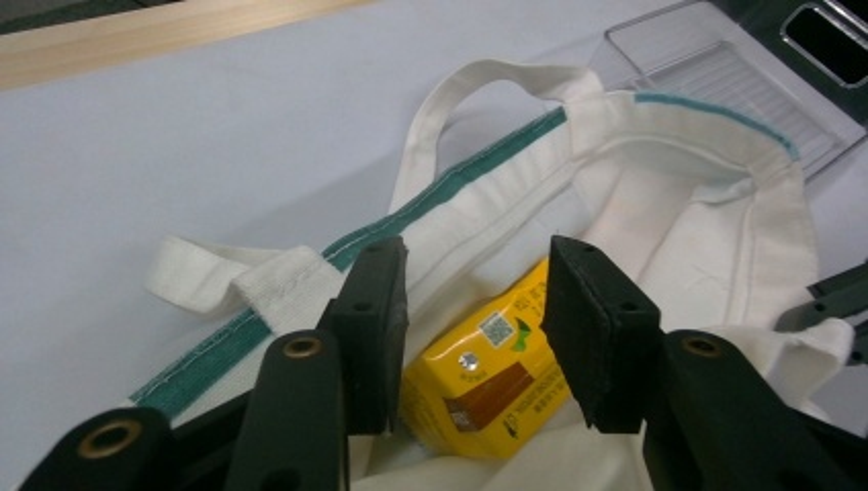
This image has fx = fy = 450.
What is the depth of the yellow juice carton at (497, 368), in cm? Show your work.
True size ~ 4.2 cm
Opposite edges: (462, 321), (541, 425)
Apparent size = sqrt((541 - 462)**2 + (425 - 321)**2) = 131 px
Distance = focal length * true size / apparent size = 450 * 4.2 / 131 = 14.4 cm
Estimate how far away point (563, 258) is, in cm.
9.2
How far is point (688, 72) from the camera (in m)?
0.427
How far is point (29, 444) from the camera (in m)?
0.198
